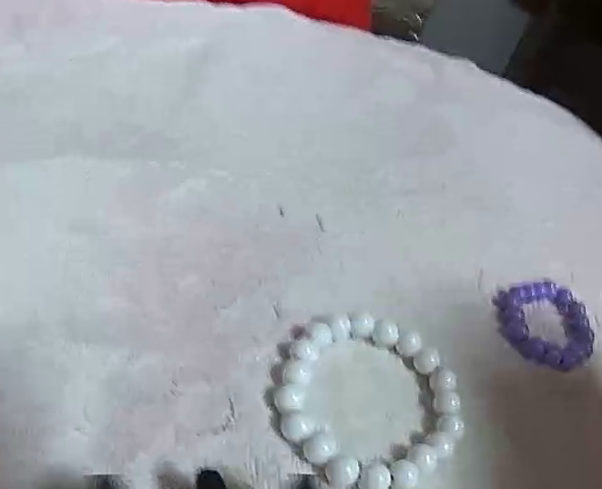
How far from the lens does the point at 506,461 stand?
169mm

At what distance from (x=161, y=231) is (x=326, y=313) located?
6.9 centimetres

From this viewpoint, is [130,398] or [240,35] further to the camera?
[240,35]

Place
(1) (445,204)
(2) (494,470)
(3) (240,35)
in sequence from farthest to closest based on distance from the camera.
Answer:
1. (3) (240,35)
2. (1) (445,204)
3. (2) (494,470)

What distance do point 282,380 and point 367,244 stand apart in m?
0.088

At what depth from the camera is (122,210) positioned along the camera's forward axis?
0.212m

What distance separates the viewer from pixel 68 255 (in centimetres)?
18.7

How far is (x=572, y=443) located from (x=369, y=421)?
0.089m

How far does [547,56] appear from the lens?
992 mm

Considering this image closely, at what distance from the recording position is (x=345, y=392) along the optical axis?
17.1 centimetres

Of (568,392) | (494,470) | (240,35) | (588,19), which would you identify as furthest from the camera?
(588,19)

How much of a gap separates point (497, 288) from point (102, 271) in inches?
6.72

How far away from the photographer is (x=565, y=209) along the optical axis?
0.360 m

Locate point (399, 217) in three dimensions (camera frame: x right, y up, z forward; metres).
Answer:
(0.047, 0.014, 0.265)

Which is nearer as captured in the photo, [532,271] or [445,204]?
[532,271]

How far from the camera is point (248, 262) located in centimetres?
20.7

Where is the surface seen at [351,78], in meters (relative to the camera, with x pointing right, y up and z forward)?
(0.042, 0.131, 0.429)

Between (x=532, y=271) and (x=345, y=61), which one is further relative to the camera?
(x=345, y=61)

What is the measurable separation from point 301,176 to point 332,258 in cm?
6.2

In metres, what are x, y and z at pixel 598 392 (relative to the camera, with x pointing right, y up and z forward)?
(0.133, -0.057, 0.215)

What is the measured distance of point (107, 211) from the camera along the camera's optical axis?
0.209 meters

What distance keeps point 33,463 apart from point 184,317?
0.070 m

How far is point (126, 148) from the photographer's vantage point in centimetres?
25.0
